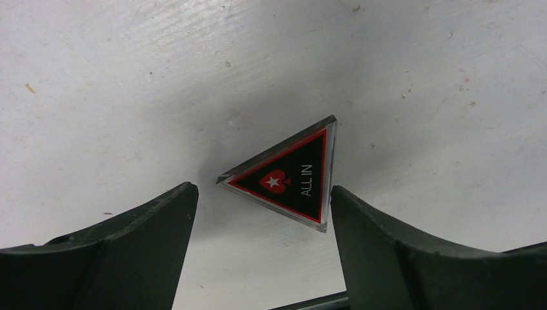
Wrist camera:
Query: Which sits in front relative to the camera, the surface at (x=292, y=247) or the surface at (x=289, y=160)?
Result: The surface at (x=289, y=160)
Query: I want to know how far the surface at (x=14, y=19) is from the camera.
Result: 0.121 m
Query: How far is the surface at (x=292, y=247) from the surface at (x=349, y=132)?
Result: 0.085 m
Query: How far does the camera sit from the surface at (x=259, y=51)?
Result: 0.126 m
